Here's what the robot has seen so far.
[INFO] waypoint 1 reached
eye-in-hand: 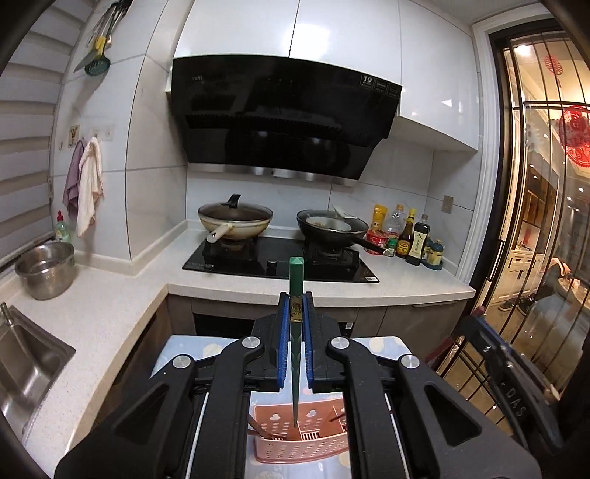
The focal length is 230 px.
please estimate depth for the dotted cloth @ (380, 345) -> About 58 cm from the camera.
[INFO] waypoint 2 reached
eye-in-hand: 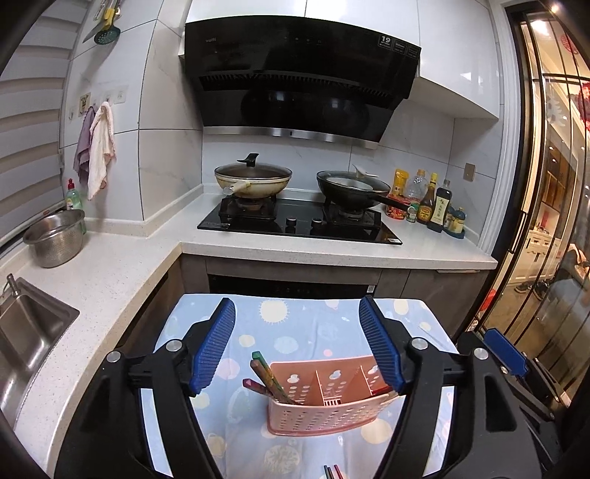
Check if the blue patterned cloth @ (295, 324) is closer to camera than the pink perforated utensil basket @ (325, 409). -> No.
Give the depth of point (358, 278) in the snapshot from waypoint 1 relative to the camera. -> It's about 86 cm away.
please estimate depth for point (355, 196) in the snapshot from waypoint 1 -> 123 cm from the camera.
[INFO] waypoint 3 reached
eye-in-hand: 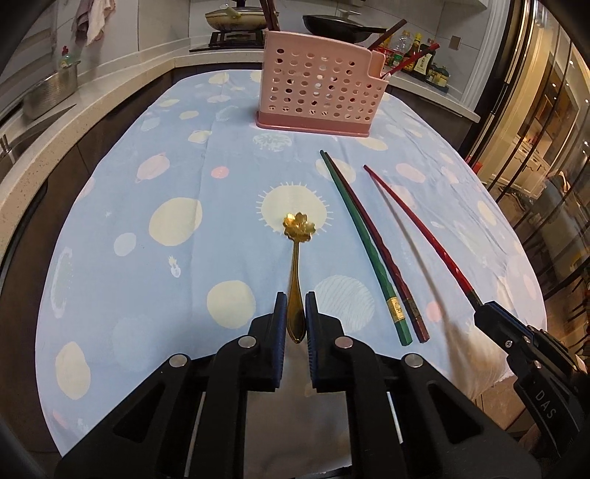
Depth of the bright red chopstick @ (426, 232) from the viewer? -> Maybe 21 cm.
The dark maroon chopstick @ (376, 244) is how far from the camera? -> Roughly 20 cm from the viewpoint.
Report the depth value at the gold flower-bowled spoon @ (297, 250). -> Estimated at 18 cm.
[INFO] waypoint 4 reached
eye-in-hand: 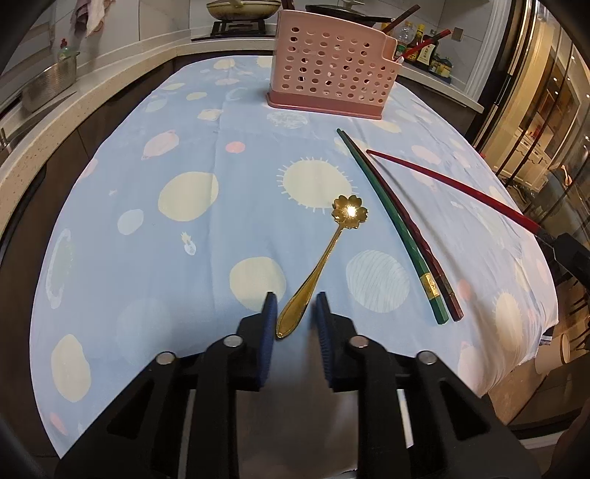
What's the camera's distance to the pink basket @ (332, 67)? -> Looks like 23 cm.
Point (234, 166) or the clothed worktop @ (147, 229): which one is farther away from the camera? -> Point (234, 166) is deeper.
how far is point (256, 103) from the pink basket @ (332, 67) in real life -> It comes to 12 cm.
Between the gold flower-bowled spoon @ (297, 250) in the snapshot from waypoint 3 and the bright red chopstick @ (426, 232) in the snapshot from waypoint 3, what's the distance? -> Roughly 14 cm in a straight line.
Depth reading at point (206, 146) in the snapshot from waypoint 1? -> Its depth is about 95 cm.
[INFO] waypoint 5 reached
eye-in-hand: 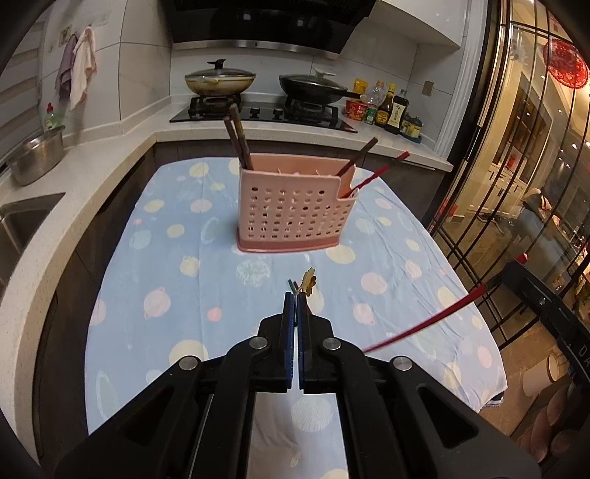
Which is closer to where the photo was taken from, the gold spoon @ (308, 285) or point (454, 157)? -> I'd say the gold spoon @ (308, 285).
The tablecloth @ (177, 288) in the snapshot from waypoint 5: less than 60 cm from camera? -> Yes.
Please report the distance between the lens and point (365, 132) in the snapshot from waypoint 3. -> Roughly 33 cm from the viewpoint.
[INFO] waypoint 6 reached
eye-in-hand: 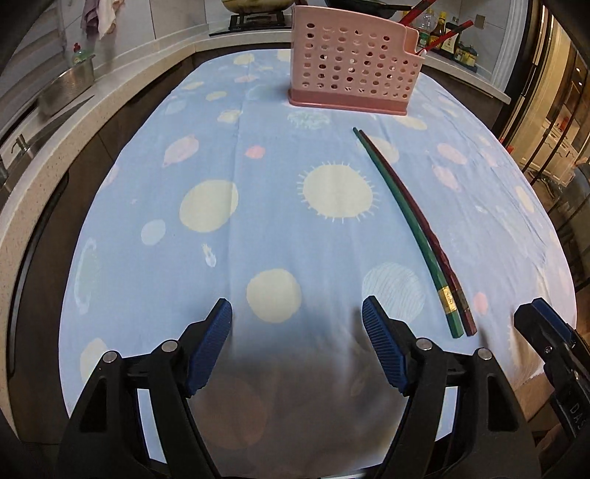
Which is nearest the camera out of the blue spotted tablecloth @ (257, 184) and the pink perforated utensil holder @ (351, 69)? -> The blue spotted tablecloth is the nearer one.
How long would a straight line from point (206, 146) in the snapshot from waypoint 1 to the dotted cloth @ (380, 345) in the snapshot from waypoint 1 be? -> 107 cm or so.
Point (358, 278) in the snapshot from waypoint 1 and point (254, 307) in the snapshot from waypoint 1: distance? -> ~41 cm
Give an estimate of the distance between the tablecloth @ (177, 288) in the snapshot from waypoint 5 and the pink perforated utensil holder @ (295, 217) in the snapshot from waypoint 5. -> I get 20 cm.
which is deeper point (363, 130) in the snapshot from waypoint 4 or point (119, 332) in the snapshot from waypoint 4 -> The more distant is point (363, 130) in the snapshot from waypoint 4.
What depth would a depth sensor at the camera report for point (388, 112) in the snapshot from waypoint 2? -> The camera is 86 cm from point (388, 112) in the snapshot from waypoint 2.
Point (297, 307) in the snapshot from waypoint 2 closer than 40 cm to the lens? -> No.
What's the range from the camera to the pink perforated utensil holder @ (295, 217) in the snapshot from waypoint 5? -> Approximately 34 cm.
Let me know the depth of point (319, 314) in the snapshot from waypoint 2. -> I'd say 50 cm.
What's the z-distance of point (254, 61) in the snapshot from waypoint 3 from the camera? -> Around 56 cm.
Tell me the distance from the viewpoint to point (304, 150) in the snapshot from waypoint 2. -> The camera is 110 cm from point (304, 150) in the snapshot from waypoint 2.
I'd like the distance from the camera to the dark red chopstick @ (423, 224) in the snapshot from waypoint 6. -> Roughly 17 cm from the viewpoint.
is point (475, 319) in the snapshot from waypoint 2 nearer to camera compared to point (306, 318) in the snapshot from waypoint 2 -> No.
